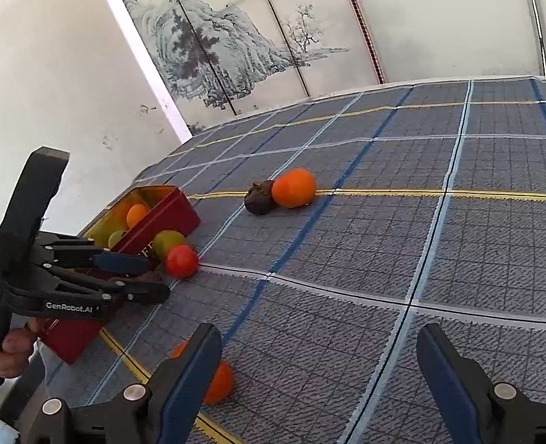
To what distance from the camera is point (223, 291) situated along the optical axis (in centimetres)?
24.1

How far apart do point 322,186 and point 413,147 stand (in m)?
0.10

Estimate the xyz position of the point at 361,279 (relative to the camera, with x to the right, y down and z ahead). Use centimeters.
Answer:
(5.5, 3.6, 18.9)

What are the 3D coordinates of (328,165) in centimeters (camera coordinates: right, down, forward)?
(5.9, -6.2, 33.6)

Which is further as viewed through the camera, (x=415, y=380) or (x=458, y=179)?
(x=458, y=179)

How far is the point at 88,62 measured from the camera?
1.51 m

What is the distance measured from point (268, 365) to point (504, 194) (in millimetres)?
203

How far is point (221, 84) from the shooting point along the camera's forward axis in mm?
1550

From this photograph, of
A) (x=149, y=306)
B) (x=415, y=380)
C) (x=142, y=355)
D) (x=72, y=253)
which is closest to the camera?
(x=415, y=380)

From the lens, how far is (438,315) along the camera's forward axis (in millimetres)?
142

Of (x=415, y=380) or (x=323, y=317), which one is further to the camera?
(x=323, y=317)

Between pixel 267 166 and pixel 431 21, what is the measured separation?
2.180 feet

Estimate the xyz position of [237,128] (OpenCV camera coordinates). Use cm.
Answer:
(-8.5, -21.4, 70.0)

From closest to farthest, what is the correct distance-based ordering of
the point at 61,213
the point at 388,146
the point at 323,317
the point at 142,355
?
the point at 323,317 < the point at 142,355 < the point at 388,146 < the point at 61,213

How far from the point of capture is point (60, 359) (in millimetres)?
275

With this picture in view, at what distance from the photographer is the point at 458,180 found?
0.723ft

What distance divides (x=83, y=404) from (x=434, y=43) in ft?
3.27

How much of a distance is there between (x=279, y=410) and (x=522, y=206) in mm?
204

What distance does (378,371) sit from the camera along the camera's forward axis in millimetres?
135

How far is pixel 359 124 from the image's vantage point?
0.40 m

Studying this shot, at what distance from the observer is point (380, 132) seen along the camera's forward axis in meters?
0.36

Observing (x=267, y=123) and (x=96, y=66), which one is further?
(x=96, y=66)

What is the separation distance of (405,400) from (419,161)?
0.22m
